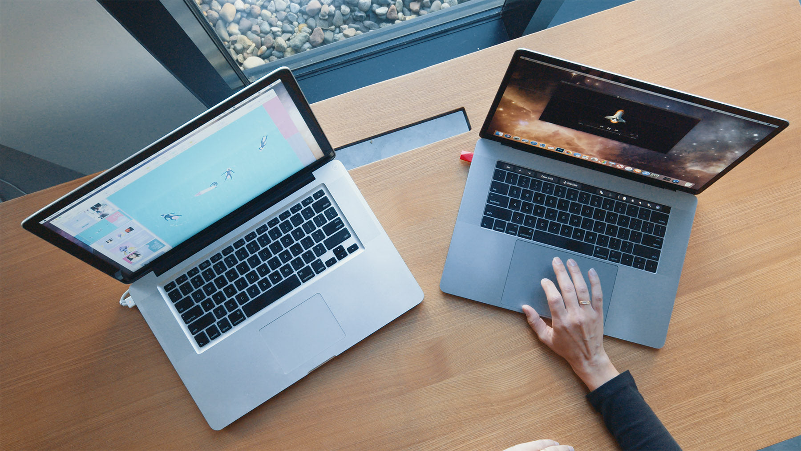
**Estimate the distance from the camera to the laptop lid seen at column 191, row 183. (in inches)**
23.2

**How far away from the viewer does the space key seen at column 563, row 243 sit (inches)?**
27.8

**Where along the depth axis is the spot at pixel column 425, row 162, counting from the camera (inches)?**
29.3

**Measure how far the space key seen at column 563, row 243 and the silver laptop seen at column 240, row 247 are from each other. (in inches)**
18.9

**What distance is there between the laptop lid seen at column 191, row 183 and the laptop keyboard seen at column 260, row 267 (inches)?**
6.2

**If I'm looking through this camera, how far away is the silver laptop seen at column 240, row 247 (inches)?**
26.7

